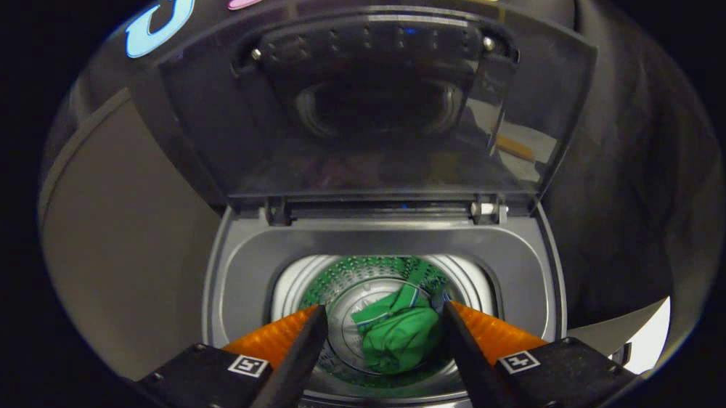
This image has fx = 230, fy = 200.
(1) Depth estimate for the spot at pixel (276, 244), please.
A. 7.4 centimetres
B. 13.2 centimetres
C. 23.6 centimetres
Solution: C
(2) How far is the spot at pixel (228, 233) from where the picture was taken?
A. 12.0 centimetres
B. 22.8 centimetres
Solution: B
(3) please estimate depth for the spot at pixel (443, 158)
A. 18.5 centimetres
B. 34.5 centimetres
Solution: A
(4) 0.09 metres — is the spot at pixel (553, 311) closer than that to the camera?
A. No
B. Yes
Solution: A
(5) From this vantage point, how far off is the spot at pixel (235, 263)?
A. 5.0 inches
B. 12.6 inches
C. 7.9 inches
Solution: C
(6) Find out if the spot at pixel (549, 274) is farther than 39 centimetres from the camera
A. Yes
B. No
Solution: B
